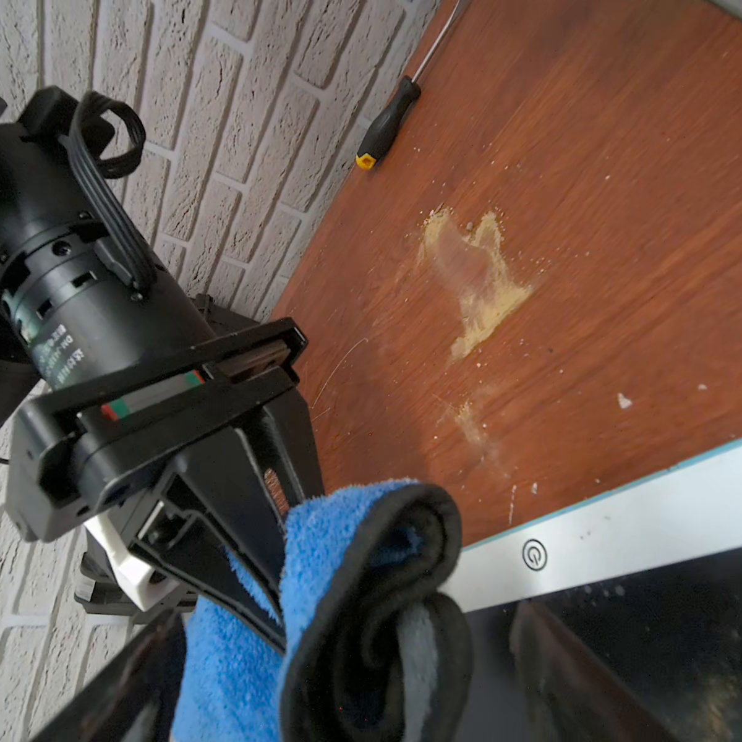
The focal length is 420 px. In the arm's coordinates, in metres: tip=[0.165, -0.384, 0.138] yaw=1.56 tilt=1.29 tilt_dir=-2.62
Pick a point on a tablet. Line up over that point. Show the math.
Tablet: at (700, 573)
Going straight down, the gripper lands at: (657, 619)
Gap right in the picture ≈ 0.019 m
Gap up in the picture ≈ 0.012 m
Picture right, in the arm's axes = (cos(yaw), sin(yaw)) = (cos(1.56), sin(1.56)) = (0.011, 1.000)
Picture up, in the arm's axes = (-sin(yaw), cos(yaw)) = (-1.000, 0.011)
Move = gap right × picture right + gap up × picture up = 0.019 × (0.011, 1.000) + 0.012 × (-1.000, 0.011) = (-0.012, 0.019) m
New position = tip + move = (0.165, -0.384) + (-0.012, 0.019) = (0.153, -0.365) m
Distance to move = √((-0.012)² + 0.019²) = 0.022 m
Lined up before the move (within 0.02 m)? 0.022 ≥ 0.02, so no
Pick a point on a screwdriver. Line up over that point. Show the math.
Screwdriver: at (383, 130)
Going straight down, the gripper lands at: (657, 619)
Gap right in the picture ≈ -0.099 m
Gap up in the picture ≈ 0.386 m
Picture right, in the arm's axes = (cos(yaw), sin(yaw)) = (cos(1.56), sin(1.56)) = (0.011, 1.000)
Picture up, in the arm's axes = (-sin(yaw), cos(yaw)) = (-1.000, 0.011)
Move = gap right × picture right + gap up × picture up = -0.099 × (0.011, 1.000) + 0.386 × (-1.000, 0.011) = (-0.387, -0.095) m
New position = tip + move = (0.165, -0.384) + (-0.387, -0.095) = (-0.222, -0.479) m
Distance to move = √((-0.387)² + (-0.095)²) = 0.398 m
Lined up before the move (within 0.02 m)? 0.398 ≥ 0.02, so no
